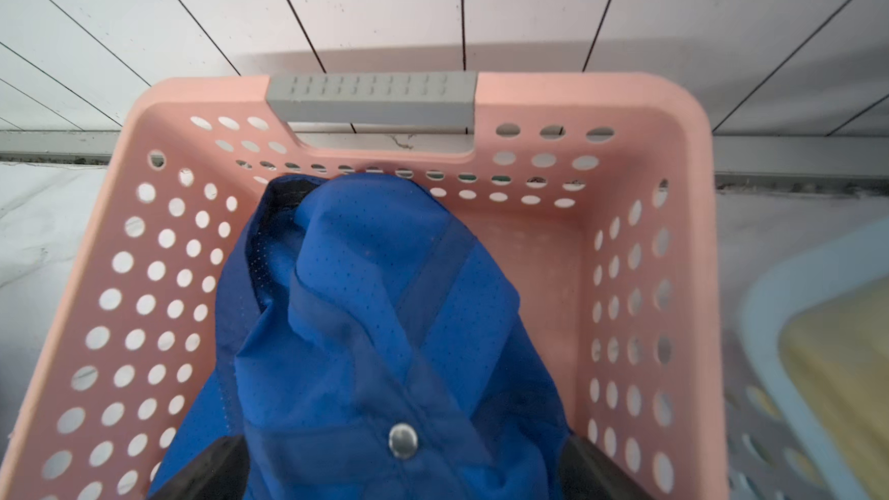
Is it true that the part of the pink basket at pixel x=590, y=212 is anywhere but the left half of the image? yes
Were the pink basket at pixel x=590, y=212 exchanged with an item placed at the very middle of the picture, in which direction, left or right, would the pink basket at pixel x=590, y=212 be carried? left
